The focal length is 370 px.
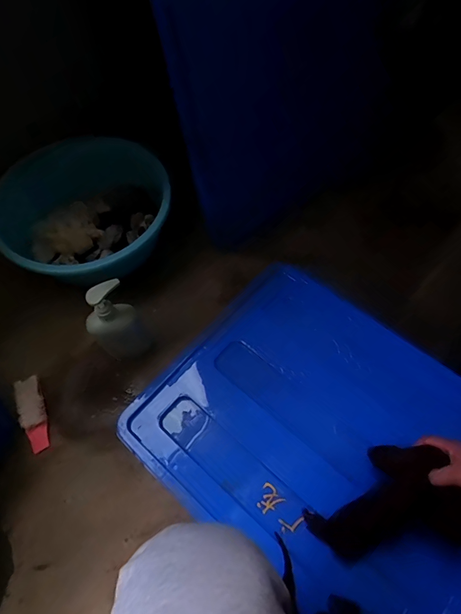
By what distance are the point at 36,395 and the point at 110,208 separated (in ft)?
1.430

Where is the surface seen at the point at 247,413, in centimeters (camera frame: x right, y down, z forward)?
(3.2, 19.9, 69.9)

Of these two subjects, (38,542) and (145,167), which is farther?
(145,167)

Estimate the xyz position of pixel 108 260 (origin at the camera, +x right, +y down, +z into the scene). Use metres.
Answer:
(-0.261, -0.099, 0.797)

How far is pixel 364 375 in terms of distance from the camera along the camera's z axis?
0.729m

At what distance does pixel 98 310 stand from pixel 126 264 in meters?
0.274

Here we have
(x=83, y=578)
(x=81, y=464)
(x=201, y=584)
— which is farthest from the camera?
(x=81, y=464)

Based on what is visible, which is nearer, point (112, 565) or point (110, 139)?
point (112, 565)

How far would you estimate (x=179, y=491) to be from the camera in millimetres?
627

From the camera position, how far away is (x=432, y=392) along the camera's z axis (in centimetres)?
69.7

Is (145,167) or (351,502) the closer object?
(351,502)

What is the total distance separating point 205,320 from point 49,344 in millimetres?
373

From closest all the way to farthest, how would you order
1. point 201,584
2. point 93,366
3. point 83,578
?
point 201,584 → point 83,578 → point 93,366

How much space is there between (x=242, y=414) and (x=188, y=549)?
42.5cm

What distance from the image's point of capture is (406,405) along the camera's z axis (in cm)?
69.4

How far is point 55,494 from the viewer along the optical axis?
63.9 cm

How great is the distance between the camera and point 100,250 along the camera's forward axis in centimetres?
82.2

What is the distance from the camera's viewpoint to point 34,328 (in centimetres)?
86.8

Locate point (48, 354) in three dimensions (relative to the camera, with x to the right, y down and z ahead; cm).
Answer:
(-41.4, 10.7, 84.6)

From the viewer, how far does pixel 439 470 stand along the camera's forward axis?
497 millimetres

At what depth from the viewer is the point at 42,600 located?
56.3 cm

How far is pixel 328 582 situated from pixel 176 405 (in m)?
0.370

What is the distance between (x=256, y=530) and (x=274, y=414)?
192 millimetres
